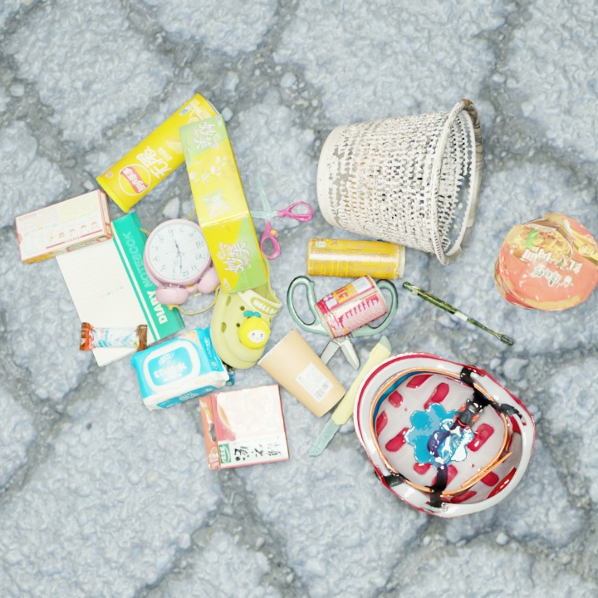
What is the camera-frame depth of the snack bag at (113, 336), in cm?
117.7
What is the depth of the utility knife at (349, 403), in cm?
114.6
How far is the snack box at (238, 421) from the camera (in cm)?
114.4
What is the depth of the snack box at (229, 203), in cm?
109.9
